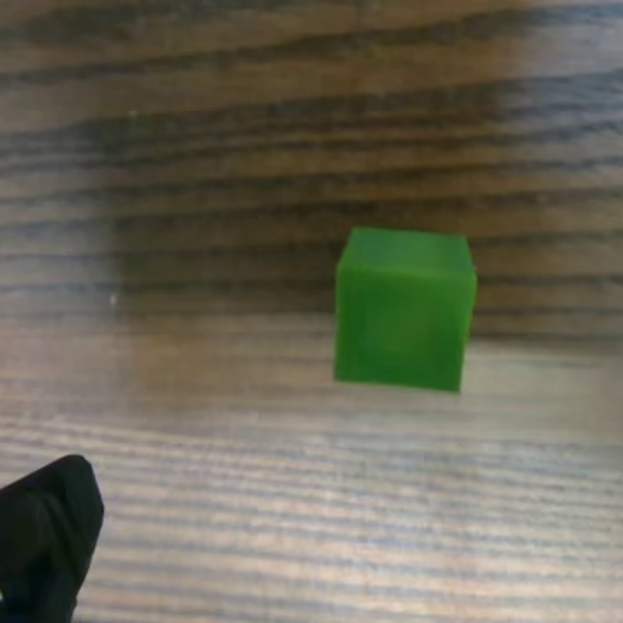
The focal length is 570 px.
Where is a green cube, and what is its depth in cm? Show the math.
Position in the image: (405, 310)
Endpoints: (337, 301), (471, 314)
Apparent span = sqrt((471 - 337)^2 + (314 - 301)^2) = 135 px
Real span: about 2.5 cm
Distance from the camera = focal length * real span / apparent span = 570 * 2.5 / 135 = 10.6 cm
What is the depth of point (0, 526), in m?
0.075
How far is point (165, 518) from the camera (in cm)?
16.7
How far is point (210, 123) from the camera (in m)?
0.121
